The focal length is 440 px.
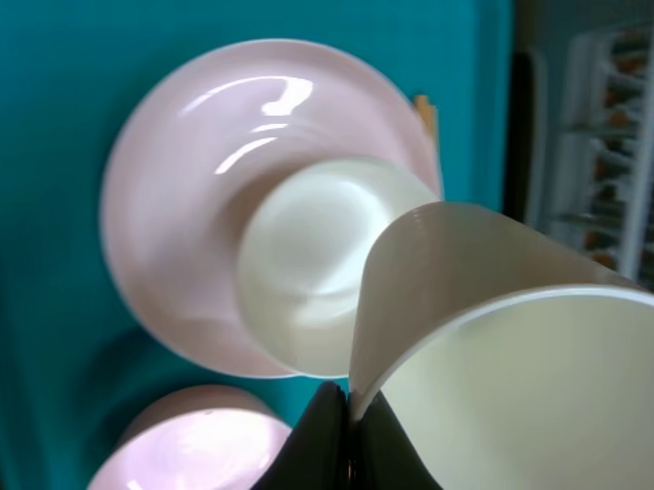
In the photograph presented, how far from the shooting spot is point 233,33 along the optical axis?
0.761ft

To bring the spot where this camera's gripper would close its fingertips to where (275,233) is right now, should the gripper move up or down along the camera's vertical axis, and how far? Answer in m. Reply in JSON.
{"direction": "up", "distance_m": 0.041}

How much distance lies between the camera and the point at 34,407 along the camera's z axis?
0.805ft

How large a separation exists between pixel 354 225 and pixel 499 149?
10.7 cm

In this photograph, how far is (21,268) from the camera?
0.749 feet

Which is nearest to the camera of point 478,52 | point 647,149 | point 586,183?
point 647,149

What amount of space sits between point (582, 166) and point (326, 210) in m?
0.15

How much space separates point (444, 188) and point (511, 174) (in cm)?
4.8

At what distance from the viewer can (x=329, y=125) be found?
0.25 metres

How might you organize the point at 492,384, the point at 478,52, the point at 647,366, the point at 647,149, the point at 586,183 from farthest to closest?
1. the point at 478,52
2. the point at 586,183
3. the point at 647,149
4. the point at 492,384
5. the point at 647,366

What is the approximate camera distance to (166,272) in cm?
24.3

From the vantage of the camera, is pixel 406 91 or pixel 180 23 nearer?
pixel 180 23

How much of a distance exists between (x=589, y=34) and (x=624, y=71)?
0.096ft

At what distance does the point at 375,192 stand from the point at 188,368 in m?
0.15

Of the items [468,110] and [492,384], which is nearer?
[492,384]

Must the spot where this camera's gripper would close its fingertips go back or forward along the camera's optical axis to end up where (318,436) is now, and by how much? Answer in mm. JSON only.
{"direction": "back", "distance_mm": 26}

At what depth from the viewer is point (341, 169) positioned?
0.26 metres

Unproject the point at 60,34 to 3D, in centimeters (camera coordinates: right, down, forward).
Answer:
(-12.3, -9.8, 21.1)

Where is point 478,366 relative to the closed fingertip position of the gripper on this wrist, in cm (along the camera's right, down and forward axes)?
(4.3, 0.4, 4.0)

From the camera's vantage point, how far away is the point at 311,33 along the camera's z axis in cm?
24.3

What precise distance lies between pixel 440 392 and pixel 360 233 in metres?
0.15

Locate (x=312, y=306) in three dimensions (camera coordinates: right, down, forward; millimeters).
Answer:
(-9, 39, 277)

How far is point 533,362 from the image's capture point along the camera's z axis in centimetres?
12.7

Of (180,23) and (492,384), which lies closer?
(492,384)

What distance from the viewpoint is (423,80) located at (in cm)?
26.9

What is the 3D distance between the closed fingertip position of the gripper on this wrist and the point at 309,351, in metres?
0.18

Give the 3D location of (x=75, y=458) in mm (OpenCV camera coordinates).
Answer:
(-144, 122, 259)
